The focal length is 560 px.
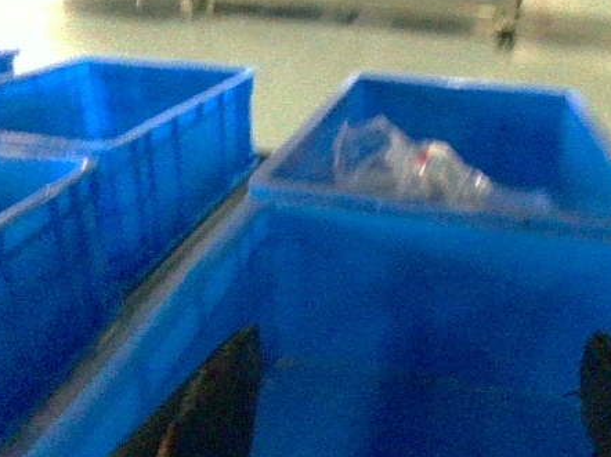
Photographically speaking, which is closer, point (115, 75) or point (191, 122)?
point (191, 122)

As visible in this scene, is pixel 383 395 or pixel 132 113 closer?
pixel 383 395

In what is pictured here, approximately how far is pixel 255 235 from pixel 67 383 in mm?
223

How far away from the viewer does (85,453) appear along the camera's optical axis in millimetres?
254

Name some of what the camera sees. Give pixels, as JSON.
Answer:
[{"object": "blue bin", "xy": [443, 301]}]

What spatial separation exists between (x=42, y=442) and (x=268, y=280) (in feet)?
0.816

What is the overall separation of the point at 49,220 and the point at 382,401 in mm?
314

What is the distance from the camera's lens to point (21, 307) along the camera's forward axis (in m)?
0.461

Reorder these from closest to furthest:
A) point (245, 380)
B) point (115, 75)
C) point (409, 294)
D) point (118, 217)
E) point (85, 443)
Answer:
point (245, 380), point (85, 443), point (409, 294), point (118, 217), point (115, 75)

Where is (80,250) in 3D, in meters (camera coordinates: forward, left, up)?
(0.528, 0.201, -0.020)

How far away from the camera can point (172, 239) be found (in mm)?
725

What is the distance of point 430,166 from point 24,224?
502mm

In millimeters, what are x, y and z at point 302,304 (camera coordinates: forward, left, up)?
(492, 2, -67)

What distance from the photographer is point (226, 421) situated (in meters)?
0.087

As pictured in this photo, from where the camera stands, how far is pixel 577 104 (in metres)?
0.738

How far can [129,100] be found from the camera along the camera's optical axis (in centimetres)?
100.5

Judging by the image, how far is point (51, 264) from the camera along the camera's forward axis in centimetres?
49.1

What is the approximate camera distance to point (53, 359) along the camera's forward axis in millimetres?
507
